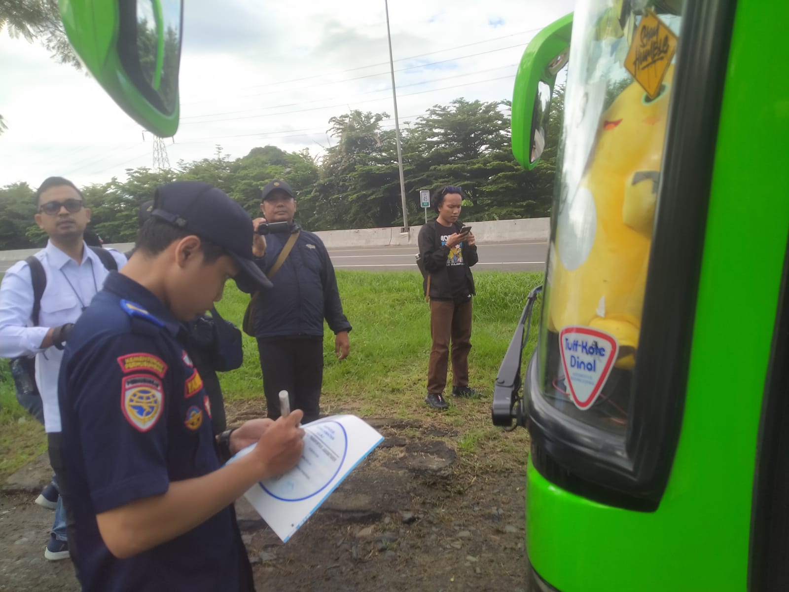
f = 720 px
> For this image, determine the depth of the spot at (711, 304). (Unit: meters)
1.46
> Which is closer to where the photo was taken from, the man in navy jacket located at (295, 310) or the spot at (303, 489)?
spot at (303, 489)
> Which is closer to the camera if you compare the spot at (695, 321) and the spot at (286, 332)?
spot at (695, 321)
